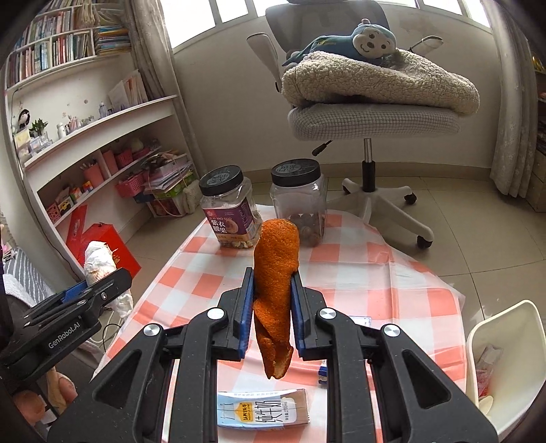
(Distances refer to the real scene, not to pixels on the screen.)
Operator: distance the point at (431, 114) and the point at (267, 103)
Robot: The distance is about 936mm.
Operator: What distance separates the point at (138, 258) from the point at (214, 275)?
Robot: I get 875mm.
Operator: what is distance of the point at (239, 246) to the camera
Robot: About 471mm.
